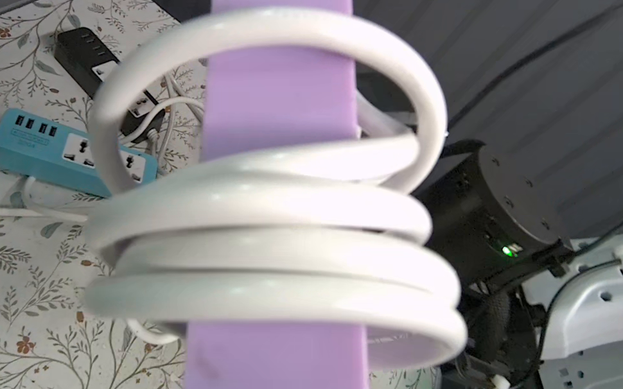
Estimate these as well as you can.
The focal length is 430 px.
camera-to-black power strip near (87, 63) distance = 19.6 in
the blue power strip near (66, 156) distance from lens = 16.3 in
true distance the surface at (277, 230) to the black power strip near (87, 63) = 20.8 in
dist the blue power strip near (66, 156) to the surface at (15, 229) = 3.1 in
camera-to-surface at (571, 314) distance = 11.9 in
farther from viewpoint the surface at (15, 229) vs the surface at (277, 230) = the surface at (15, 229)
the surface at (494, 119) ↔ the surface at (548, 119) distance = 2.6 in
